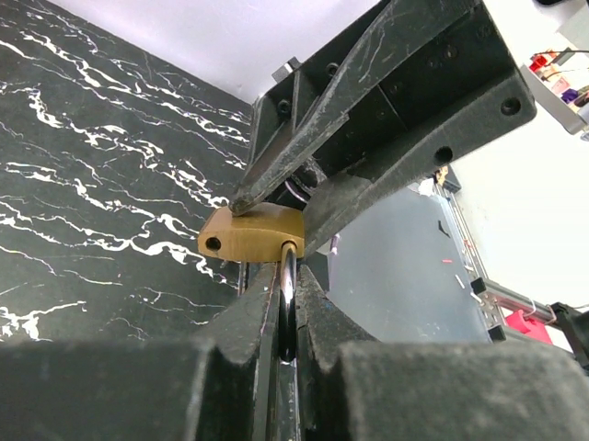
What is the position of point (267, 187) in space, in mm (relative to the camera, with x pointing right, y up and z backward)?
(-10, 12, -143)

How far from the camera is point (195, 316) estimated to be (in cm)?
42.3

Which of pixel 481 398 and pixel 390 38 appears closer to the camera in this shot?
pixel 481 398

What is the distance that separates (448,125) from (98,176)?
0.415 metres

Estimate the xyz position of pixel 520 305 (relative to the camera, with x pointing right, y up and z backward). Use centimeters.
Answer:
(48.3, -18.2, -84.2)

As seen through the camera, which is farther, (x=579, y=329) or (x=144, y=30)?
(x=579, y=329)

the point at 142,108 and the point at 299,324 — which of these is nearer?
the point at 299,324

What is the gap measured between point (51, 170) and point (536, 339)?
910 millimetres

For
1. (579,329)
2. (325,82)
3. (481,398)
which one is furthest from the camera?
(579,329)

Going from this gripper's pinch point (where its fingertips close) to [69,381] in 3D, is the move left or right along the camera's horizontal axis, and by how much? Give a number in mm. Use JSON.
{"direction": "left", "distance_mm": 16}

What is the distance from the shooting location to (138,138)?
0.532m

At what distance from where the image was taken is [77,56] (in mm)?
560

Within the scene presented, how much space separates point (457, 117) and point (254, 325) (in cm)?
12.5

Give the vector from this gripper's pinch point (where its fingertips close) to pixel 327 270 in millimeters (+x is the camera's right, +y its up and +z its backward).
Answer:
(51, -55, -438)

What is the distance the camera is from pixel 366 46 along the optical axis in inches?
5.92

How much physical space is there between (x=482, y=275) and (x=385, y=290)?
0.354 m

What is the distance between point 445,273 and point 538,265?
1957mm

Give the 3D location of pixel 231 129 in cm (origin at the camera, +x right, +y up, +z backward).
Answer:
(-10.5, 15.2, -66.5)

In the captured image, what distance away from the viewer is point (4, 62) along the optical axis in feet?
1.574

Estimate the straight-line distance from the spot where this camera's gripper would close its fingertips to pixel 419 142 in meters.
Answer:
0.075

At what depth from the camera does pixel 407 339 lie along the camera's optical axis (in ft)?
1.967

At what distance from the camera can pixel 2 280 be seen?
33.9 centimetres

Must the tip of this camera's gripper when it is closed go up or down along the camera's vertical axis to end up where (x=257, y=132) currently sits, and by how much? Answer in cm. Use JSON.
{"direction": "up", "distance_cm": 5.8}

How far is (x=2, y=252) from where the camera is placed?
35.3 cm

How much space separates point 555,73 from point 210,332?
3561 mm

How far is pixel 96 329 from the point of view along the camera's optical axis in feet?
1.178

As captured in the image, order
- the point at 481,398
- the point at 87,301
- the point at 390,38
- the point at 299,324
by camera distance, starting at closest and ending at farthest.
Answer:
1. the point at 481,398
2. the point at 299,324
3. the point at 390,38
4. the point at 87,301
